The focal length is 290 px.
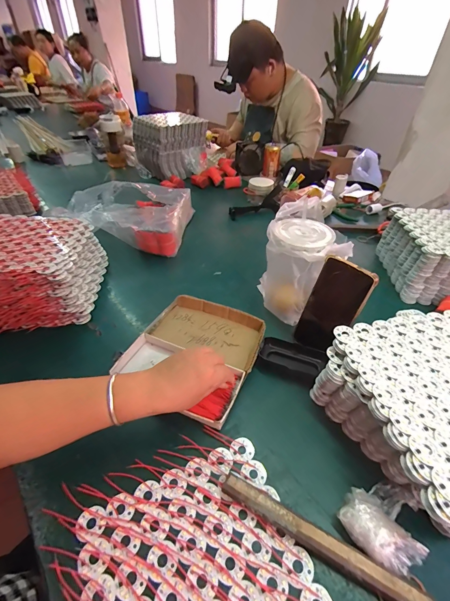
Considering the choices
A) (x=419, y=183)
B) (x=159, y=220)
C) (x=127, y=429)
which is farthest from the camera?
(x=419, y=183)

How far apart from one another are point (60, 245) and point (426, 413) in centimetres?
62.1

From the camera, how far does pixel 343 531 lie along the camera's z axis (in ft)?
1.01

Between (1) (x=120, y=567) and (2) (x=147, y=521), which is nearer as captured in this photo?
(1) (x=120, y=567)

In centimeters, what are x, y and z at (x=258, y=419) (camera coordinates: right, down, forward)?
(4.7, 16.8, 40.6)

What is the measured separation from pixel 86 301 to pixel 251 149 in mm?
849

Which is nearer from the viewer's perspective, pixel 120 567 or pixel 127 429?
pixel 120 567

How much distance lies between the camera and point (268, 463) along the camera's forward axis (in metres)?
0.36

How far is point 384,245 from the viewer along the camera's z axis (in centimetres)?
70.4

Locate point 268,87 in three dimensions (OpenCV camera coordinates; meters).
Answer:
(0.171, -0.842, 1.132)

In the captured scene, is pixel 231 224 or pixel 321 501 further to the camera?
pixel 231 224

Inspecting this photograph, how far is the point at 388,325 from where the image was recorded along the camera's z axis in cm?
40.8

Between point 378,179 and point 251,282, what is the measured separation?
2211 mm

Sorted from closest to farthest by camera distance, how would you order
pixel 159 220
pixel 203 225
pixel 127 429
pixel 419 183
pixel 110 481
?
pixel 110 481
pixel 127 429
pixel 159 220
pixel 203 225
pixel 419 183

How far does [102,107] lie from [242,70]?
65.80 inches

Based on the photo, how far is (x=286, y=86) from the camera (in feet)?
3.74

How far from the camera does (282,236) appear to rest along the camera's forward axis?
477 mm

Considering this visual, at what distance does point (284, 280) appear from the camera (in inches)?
20.76

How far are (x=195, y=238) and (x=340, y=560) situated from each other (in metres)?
0.68

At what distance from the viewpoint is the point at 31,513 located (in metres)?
0.32

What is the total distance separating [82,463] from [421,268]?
0.66 meters

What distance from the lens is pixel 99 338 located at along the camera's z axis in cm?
51.9

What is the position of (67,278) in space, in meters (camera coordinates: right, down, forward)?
(-0.280, -0.039, 0.511)
